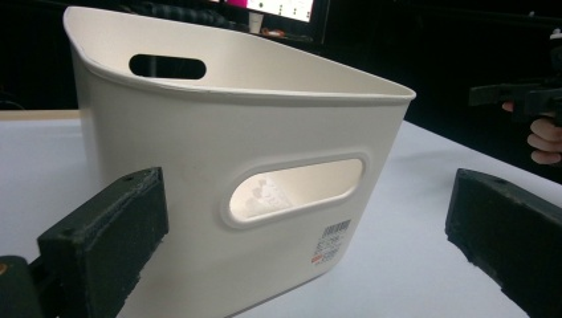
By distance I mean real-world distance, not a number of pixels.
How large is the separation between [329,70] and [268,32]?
4.328 feet

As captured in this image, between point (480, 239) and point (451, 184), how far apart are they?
420 millimetres

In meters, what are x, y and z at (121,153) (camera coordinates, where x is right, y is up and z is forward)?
(-0.063, 0.002, 0.112)

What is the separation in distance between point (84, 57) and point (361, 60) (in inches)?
63.37

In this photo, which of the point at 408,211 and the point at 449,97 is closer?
the point at 408,211

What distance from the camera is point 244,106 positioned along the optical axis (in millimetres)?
113

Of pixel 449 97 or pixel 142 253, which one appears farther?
pixel 449 97

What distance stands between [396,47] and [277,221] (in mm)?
1478

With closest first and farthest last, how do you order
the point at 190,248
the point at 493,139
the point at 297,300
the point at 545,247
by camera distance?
1. the point at 545,247
2. the point at 190,248
3. the point at 297,300
4. the point at 493,139

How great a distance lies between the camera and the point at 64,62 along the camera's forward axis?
1349 millimetres

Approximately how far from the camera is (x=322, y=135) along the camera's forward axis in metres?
0.147

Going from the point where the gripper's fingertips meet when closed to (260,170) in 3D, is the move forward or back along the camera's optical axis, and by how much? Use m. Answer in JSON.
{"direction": "forward", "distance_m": 0.022}

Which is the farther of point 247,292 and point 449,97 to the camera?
point 449,97

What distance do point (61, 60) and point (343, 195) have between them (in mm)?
1647

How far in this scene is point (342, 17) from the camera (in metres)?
1.466

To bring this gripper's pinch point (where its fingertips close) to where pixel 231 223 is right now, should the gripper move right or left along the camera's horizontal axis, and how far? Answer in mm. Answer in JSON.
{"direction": "left", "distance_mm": 34}

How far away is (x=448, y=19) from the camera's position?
1.193 metres

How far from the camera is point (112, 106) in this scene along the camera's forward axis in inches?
4.12

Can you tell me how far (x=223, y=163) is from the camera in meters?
0.122

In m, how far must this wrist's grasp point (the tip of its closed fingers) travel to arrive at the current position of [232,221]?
0.050

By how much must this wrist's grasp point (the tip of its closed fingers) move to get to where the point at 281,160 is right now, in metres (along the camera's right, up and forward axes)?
(-0.009, 0.007, 0.026)

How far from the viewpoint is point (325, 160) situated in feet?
0.521

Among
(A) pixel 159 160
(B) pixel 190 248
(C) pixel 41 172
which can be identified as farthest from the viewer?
(C) pixel 41 172

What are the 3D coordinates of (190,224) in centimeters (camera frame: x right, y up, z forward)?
(-4.1, -2.9, 13.0)

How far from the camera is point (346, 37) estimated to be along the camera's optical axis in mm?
1508

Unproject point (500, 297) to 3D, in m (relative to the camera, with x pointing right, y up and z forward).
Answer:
(0.193, -0.122, 0.251)
